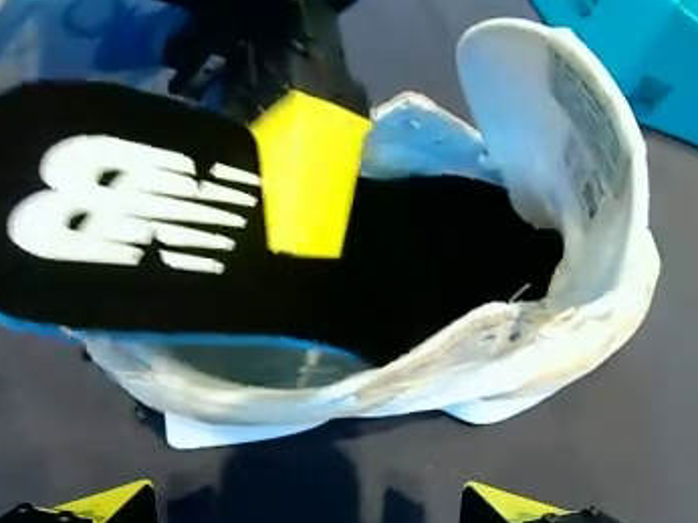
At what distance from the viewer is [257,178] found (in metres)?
0.104

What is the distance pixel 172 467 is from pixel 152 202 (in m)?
0.152

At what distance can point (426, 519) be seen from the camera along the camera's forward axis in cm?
18.0

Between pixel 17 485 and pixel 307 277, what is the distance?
0.210 meters

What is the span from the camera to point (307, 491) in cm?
18.0

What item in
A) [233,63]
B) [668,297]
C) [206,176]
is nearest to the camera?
[206,176]

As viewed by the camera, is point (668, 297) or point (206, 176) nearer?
point (206, 176)

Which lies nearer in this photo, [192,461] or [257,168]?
[257,168]

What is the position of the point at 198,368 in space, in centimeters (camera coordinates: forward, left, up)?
(11.6, 4.4, -3.1)

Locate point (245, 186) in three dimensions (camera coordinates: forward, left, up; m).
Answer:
(0.101, 0.025, 0.019)

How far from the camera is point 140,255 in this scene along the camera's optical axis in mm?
79

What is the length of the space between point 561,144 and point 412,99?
50 mm

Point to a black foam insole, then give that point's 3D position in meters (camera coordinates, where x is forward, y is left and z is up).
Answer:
[142, 221], at (0.081, 0.042, 0.010)

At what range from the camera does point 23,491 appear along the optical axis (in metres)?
0.155

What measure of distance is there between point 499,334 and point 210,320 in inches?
2.87

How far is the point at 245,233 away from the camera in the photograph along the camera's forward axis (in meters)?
0.099

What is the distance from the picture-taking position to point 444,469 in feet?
0.630

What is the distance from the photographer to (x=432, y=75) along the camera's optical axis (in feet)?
1.007
